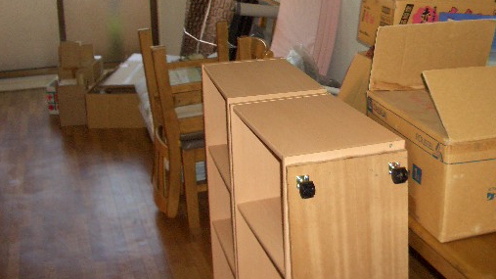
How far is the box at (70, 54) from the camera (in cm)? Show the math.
Edge pixels: (69, 41), (69, 68)
Actual size ≈ 19.1 cm
Size in pixels = 68 − 41 = 27 px
Focal length ≈ 630 px
Depth = focal length × actual size ÷ size in pixels = 630 × 19.1 ÷ 27 = 445.7 cm
